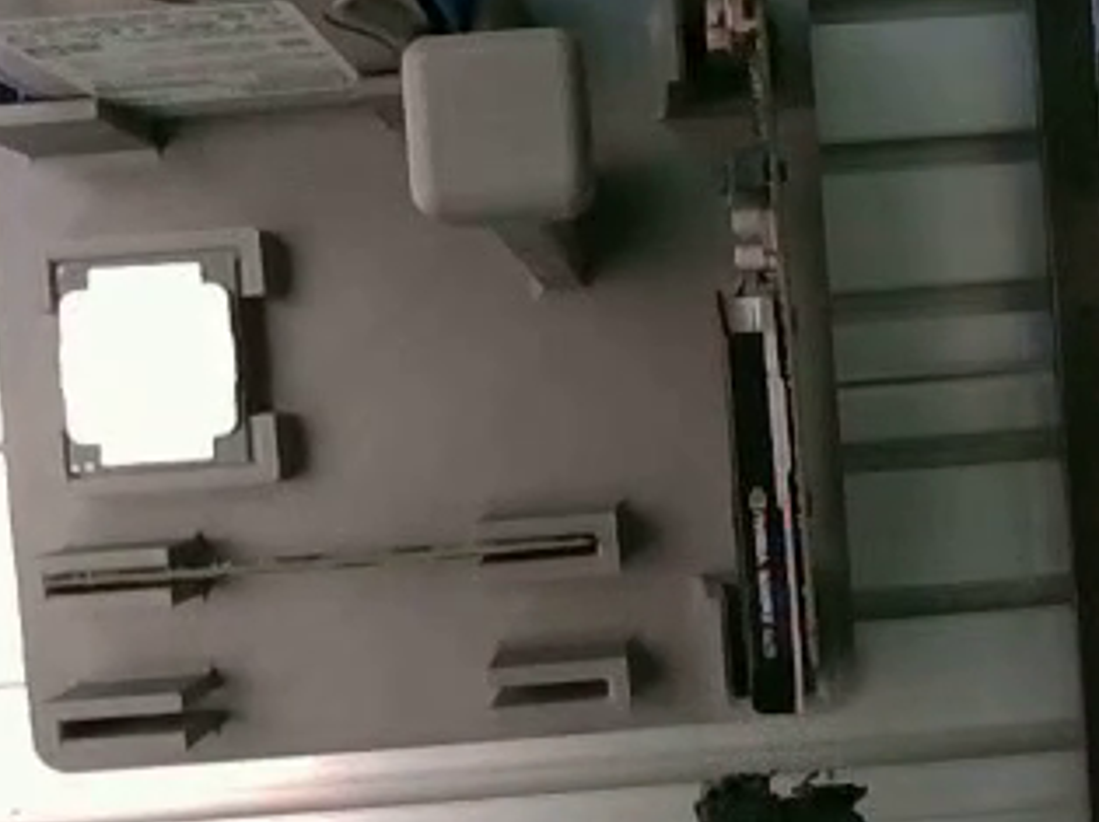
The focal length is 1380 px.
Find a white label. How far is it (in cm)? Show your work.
Pixel: (173, 57)
Opposite edges: (39, 69), (329, 43)
Size in the image = √((329 - 39)² + (69 - 43)²) = 291 px
Actual size ≈ 6.4 cm
Depth = focal length · actual size / size in the image = 1380 · 6.4 / 291 = 30.4 cm
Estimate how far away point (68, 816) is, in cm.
37.3
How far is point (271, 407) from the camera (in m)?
0.358
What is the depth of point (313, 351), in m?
0.358
